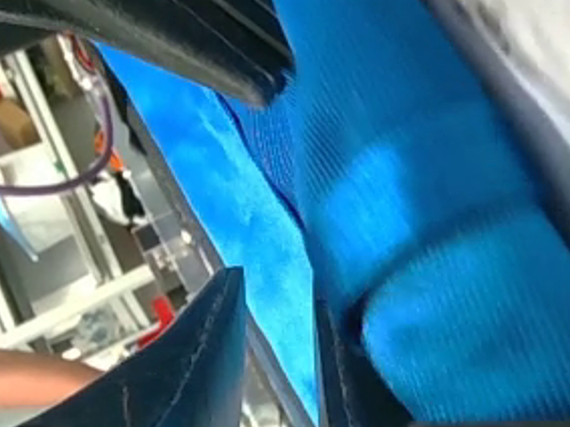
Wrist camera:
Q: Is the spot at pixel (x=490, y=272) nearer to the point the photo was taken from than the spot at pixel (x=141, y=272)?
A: yes
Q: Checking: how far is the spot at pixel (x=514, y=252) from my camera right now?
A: 6.6 centimeters
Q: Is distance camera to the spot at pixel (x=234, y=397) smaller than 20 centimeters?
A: yes
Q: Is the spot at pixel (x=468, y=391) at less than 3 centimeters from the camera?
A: no
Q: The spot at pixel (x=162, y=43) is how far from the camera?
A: 8.4 centimeters
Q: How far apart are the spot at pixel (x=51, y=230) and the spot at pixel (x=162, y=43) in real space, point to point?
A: 233.7 centimeters
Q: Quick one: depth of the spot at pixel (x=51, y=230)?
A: 232.3 centimeters
